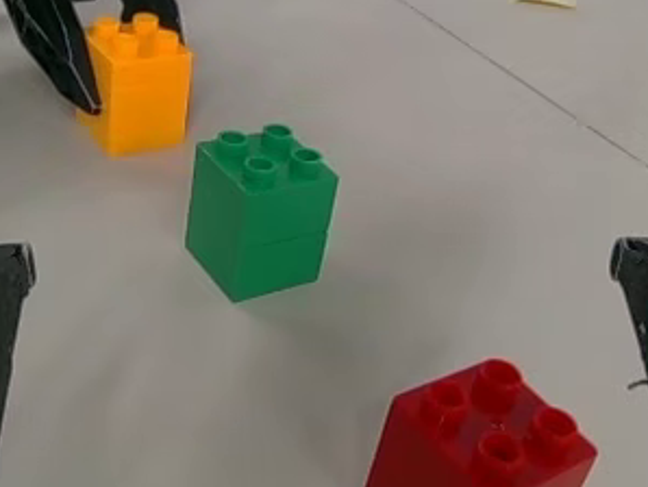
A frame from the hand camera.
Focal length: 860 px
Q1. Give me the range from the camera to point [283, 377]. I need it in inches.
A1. 9.2in.

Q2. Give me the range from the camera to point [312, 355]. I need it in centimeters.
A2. 24.2cm.

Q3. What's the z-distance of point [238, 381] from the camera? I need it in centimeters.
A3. 22.8cm.

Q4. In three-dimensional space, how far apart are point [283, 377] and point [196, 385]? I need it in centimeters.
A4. 2.4cm.

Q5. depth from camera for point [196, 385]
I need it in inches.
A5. 8.8in.

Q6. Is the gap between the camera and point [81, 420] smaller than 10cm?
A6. No.

